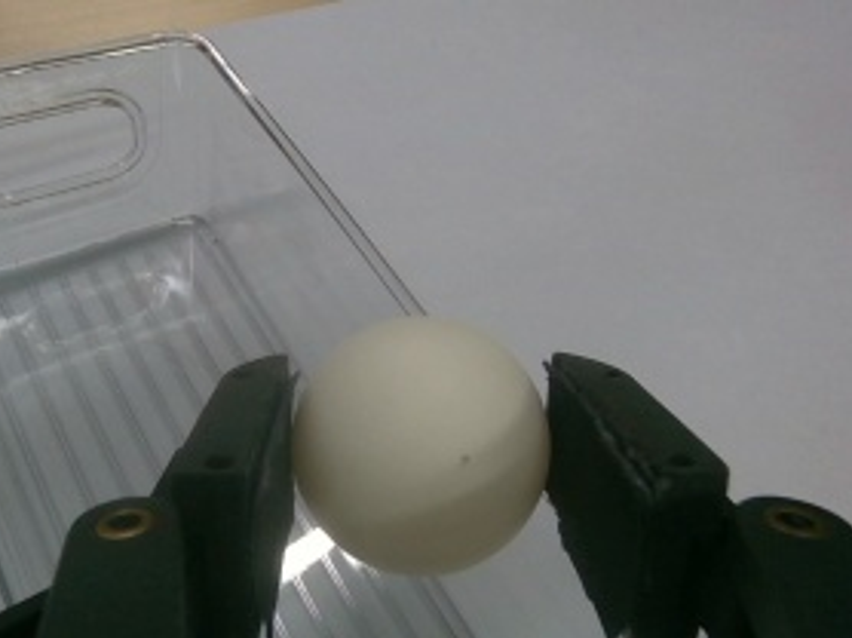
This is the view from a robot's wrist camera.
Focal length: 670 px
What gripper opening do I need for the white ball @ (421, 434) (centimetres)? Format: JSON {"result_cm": 3.5}
